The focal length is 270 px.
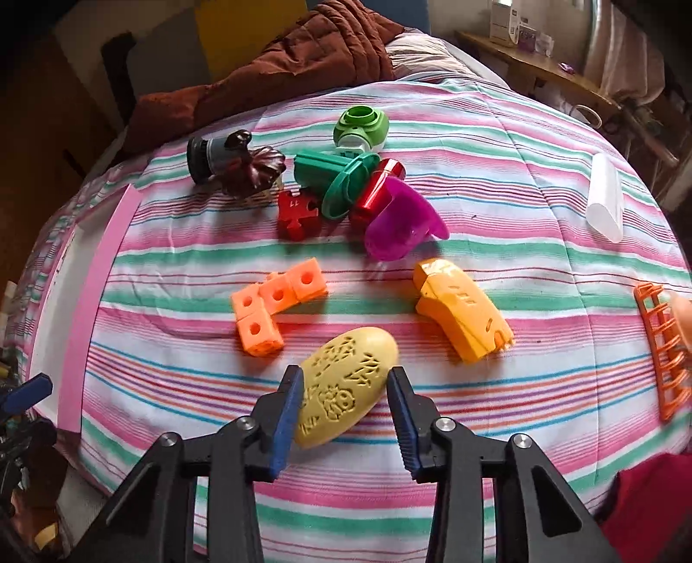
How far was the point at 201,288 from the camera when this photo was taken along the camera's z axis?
188 millimetres

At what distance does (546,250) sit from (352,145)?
18.9 cm

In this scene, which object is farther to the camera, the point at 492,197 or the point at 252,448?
the point at 492,197

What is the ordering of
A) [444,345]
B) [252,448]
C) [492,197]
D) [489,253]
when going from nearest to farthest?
[252,448] < [444,345] < [489,253] < [492,197]

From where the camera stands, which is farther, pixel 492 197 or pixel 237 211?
pixel 237 211

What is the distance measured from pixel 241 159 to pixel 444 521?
10.06 inches

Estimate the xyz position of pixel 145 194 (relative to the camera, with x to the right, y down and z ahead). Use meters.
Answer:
(-0.267, -0.146, 0.262)

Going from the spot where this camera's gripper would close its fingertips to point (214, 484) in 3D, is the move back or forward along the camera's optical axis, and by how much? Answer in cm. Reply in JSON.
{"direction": "back", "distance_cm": 7.9}

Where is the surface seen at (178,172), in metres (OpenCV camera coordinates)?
(-0.219, -0.173, 0.272)

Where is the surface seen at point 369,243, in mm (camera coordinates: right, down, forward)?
(16, -38, 168)

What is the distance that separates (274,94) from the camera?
300 mm

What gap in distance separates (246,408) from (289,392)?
0.07m

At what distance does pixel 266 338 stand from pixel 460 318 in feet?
0.35

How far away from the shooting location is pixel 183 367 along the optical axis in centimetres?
16.0

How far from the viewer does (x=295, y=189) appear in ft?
0.73

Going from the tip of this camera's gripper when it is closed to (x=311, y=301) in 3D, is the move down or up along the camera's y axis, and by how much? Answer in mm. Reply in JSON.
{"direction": "up", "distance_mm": 37}

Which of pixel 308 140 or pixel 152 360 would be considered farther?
pixel 308 140

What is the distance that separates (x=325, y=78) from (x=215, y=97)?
0.17 meters

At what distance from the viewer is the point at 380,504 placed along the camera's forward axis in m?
0.11

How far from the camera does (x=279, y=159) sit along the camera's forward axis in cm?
20.3

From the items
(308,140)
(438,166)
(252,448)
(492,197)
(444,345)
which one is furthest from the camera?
(308,140)

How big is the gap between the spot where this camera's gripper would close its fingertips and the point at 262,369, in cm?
5.7

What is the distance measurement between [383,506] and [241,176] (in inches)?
10.07

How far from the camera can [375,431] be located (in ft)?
0.43

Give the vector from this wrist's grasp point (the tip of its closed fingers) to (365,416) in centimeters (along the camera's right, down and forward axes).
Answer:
(1.0, 2.6, 0.8)

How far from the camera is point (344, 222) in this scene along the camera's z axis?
199 millimetres

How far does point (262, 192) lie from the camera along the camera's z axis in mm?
216
